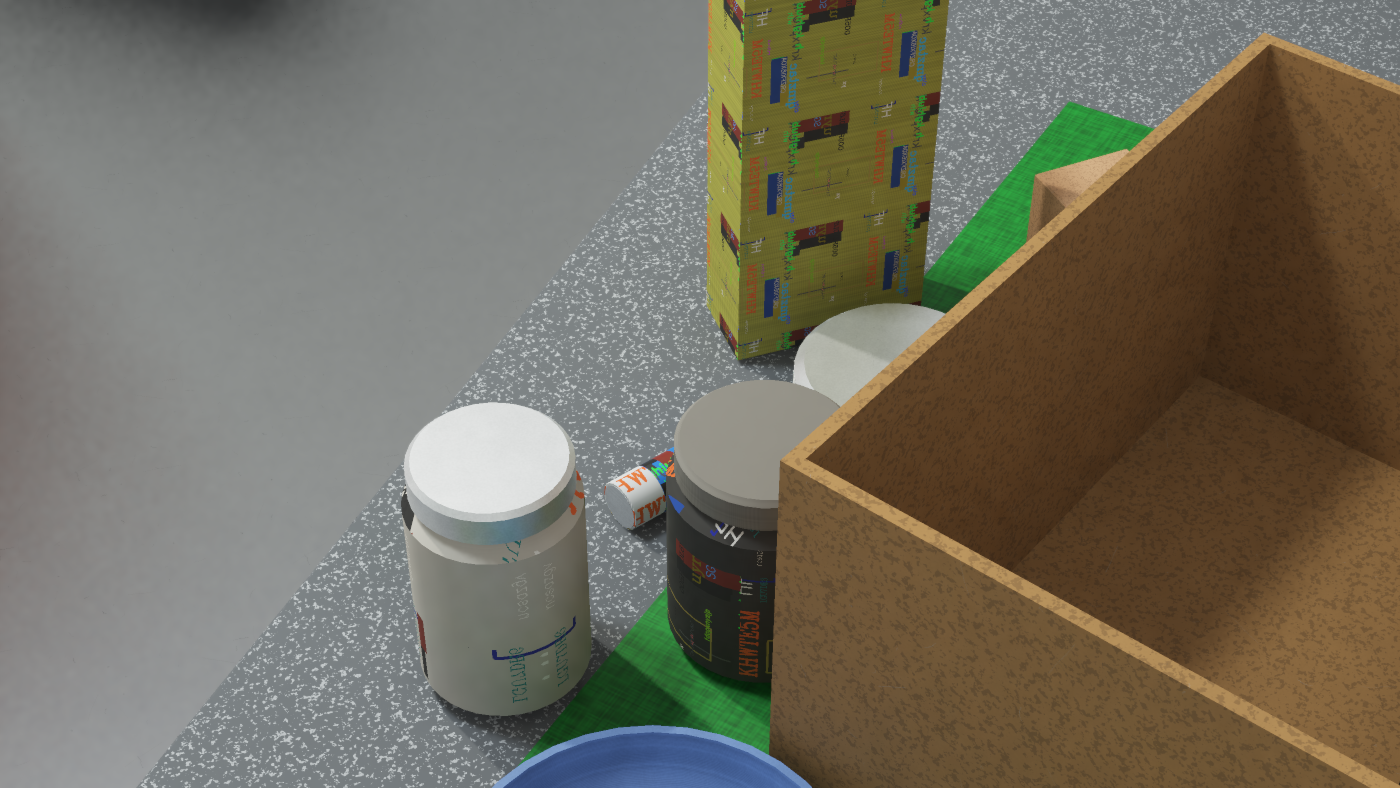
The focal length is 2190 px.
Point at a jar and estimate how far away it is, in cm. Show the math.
Pixel: (497, 558)
Opposite edges: (488, 403), (503, 715)
Size in pixels = √((503 - 488)² + (715 - 403)²) = 312 px
True size ≈ 11.5 cm
Distance = focal length · true size / size in pixels = 2190 · 11.5 / 312 = 80.7 cm
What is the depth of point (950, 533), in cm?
78.0
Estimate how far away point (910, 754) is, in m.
0.695
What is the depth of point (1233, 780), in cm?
60.0
